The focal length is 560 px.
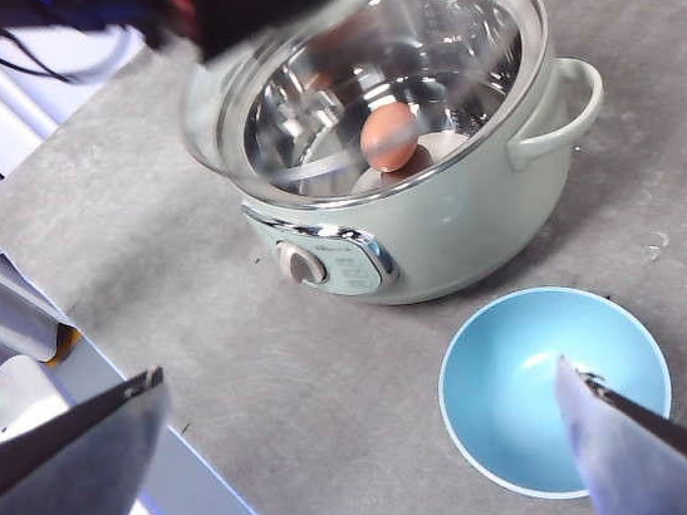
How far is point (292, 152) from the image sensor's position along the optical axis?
18.91 inches

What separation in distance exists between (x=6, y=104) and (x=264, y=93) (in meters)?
1.136

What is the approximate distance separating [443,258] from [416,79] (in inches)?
7.52

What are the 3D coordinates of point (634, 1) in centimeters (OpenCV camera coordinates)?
(27.1, -23.8, 52.4)

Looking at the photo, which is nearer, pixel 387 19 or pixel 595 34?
pixel 387 19

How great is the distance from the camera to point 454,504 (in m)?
0.340

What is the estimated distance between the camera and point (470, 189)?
1.089 ft

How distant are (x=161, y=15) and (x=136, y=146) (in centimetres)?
42.4

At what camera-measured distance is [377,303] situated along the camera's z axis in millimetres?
413

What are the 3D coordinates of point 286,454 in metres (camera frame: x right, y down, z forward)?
(-0.040, 0.140, 0.403)

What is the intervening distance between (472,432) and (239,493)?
0.178m

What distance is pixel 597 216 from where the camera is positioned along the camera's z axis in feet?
1.359

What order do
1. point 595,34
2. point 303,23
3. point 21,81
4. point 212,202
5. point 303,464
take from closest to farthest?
point 303,23 < point 303,464 < point 595,34 < point 212,202 < point 21,81

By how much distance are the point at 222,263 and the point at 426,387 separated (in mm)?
245

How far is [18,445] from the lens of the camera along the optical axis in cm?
9.1

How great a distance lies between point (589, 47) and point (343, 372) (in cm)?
36.8

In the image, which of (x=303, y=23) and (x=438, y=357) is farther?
(x=438, y=357)

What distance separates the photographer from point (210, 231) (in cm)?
57.6

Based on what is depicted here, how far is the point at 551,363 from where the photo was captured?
35.2 centimetres

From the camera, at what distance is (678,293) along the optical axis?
0.360 metres

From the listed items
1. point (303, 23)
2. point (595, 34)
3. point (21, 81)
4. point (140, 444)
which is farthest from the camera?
point (21, 81)

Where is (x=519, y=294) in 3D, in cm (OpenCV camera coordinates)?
(10.7, 2.2, 33.9)
